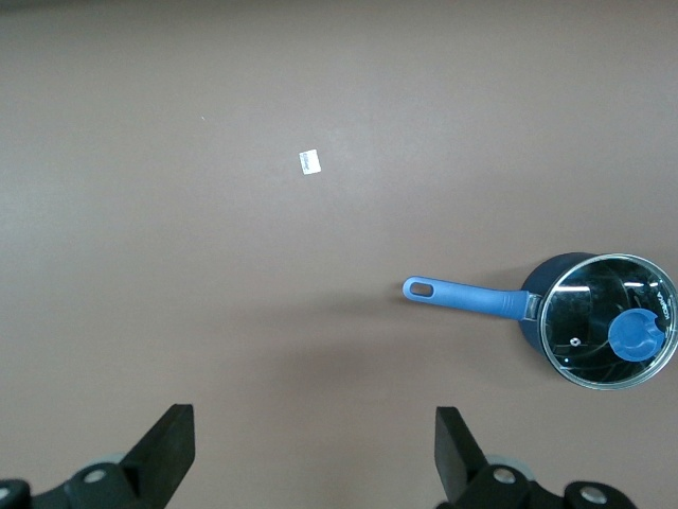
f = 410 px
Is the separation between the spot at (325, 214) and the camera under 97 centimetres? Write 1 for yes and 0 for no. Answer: 1
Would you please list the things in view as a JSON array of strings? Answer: ["saucepan with lid", "small white tag", "black gripper fingers"]
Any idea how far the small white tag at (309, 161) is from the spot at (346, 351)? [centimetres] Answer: 27.8 centimetres
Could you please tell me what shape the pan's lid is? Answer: The lid is round.
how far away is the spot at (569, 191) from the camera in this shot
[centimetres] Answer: 56.9 centimetres
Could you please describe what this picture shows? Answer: A blue-handled saucepan with a glass lid and a small white tag rest on a plain beige-brown surface, with two black gripper parts visible at the bottom edge.
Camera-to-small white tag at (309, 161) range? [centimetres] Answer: 57.3 centimetres
